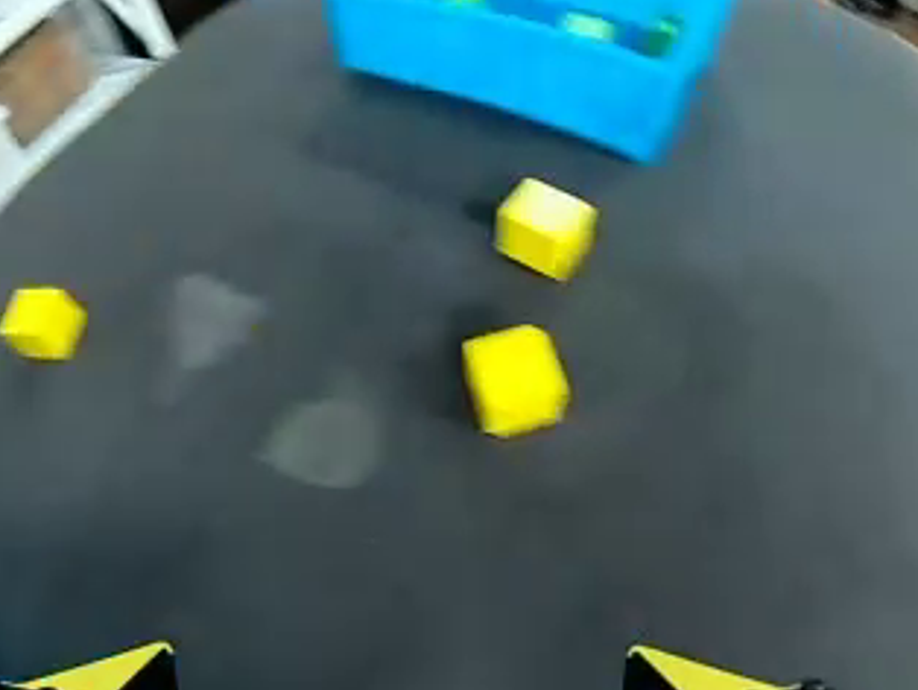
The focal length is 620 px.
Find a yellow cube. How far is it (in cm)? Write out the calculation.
Pixel: (516, 372)
Edge pixels: (502, 333), (531, 428)
Size in the image = √((531 − 502)² + (428 − 333)²) = 99 px
Physical size ≈ 4.1 cm
Distance from the camera = focal length × physical size ÷ size in the image = 620 × 4.1 ÷ 99 = 25.7 cm
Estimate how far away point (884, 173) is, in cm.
29.2
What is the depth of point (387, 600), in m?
0.244
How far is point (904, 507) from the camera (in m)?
0.220
